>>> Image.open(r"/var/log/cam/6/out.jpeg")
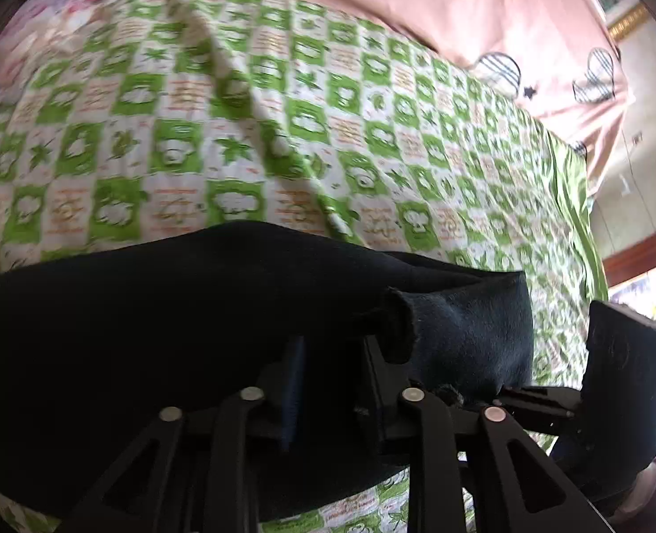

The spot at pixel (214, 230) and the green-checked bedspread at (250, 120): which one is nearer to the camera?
the spot at pixel (214, 230)
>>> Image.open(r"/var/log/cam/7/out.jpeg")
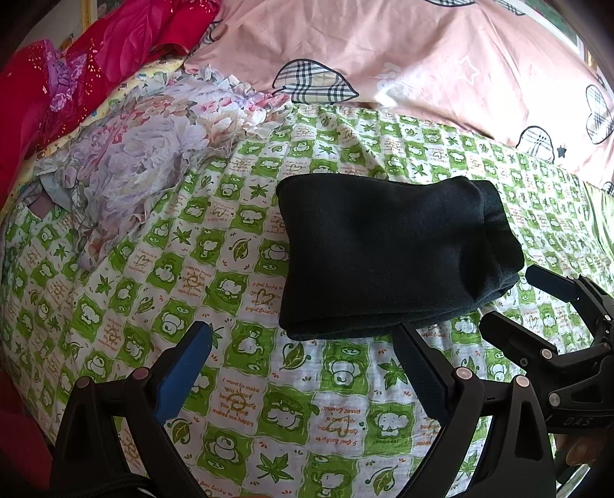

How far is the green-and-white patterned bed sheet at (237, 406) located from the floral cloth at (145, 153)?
33.3 cm
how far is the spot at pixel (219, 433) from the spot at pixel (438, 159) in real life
45.0 cm
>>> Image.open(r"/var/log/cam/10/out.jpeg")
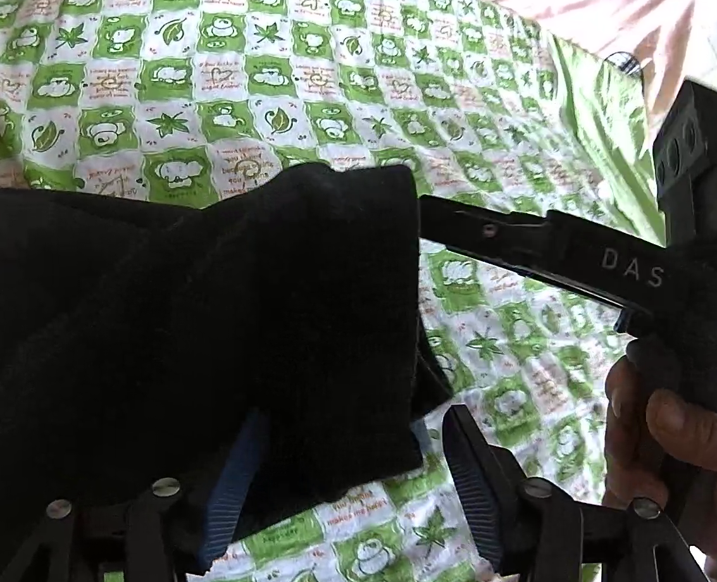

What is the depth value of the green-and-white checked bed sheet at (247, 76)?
25.4 cm
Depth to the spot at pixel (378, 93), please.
31.2 cm
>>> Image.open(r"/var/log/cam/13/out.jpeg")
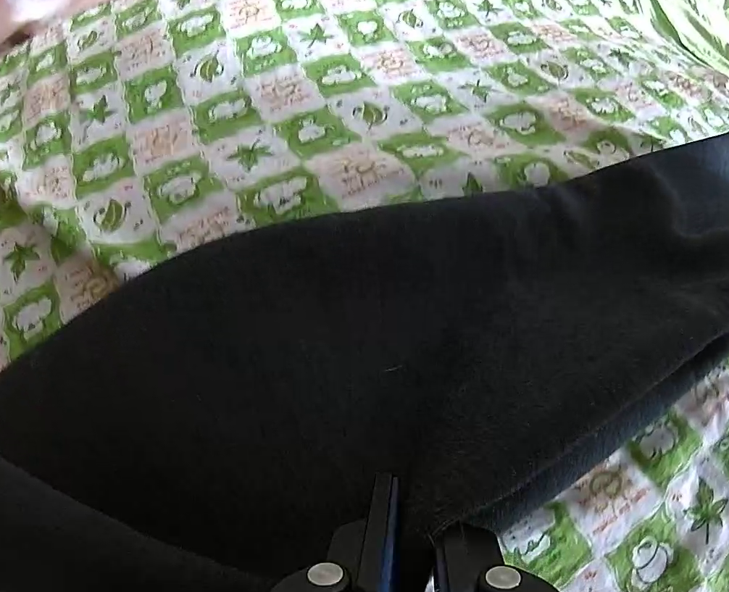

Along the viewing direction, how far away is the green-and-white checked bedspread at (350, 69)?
28.7 cm
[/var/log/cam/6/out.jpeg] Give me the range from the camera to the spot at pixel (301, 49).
20.8 cm
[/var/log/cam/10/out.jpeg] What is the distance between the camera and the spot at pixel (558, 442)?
23.9 cm
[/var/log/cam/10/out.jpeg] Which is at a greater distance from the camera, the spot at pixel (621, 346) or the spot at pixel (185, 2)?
the spot at pixel (621, 346)
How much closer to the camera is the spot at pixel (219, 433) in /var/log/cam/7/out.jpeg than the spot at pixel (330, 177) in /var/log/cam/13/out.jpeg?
9.2 cm
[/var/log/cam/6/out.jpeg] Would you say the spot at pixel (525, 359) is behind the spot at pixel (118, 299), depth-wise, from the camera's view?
yes
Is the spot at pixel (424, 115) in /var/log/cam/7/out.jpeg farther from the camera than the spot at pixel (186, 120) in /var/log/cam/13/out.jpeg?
yes
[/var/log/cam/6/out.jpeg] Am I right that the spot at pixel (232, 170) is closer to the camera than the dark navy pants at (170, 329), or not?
no
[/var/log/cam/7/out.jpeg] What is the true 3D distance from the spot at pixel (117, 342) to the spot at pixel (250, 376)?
15.0 cm
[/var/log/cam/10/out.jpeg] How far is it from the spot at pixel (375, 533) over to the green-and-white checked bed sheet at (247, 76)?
31.5 cm
